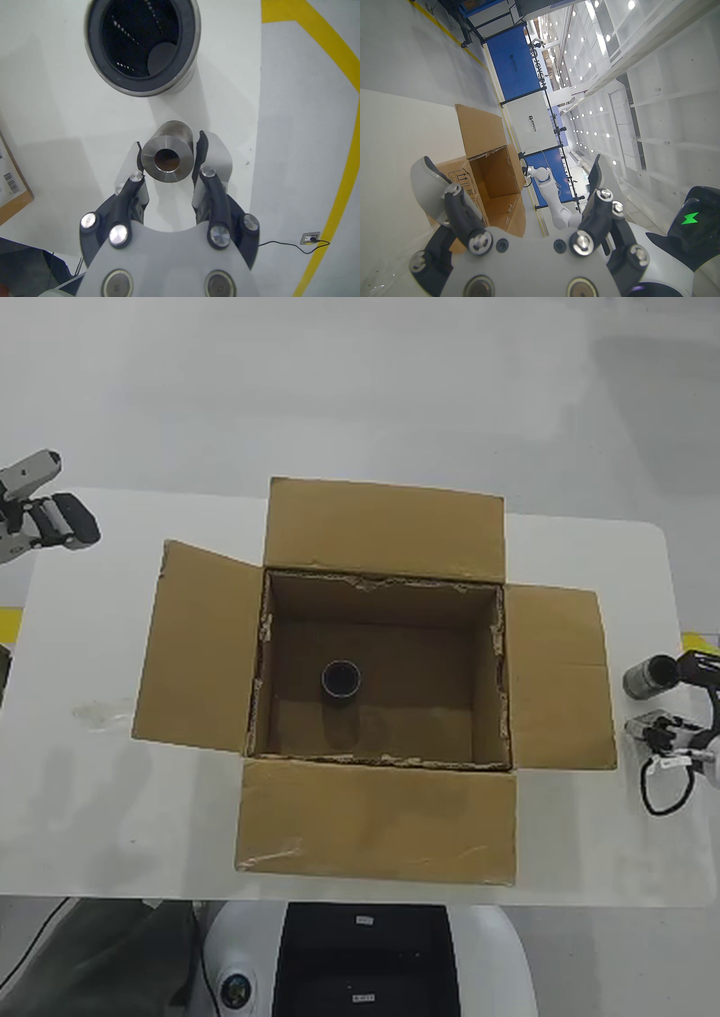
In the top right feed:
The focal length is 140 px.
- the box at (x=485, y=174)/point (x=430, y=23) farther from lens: point (x=430, y=23)
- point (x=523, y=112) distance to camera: 10.5 ft
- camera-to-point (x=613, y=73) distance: 14.4 ft
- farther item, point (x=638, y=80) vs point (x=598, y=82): point (x=598, y=82)
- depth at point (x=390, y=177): 0.9 ft
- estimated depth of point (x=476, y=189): 1.0 ft
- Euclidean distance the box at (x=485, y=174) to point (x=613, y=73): 18.2 ft
